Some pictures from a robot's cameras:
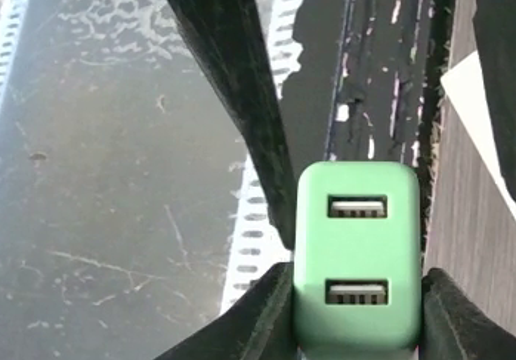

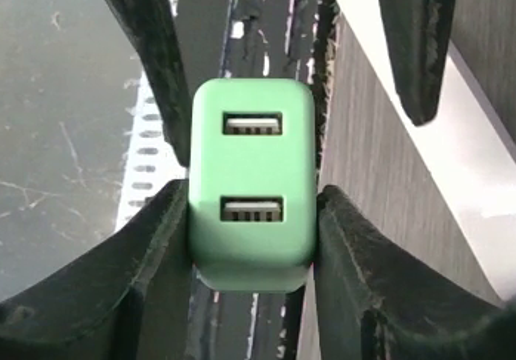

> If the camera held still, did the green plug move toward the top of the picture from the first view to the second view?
yes
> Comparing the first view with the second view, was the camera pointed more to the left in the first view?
yes
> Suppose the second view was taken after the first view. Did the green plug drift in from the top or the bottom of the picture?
the bottom
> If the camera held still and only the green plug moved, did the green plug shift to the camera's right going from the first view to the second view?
no
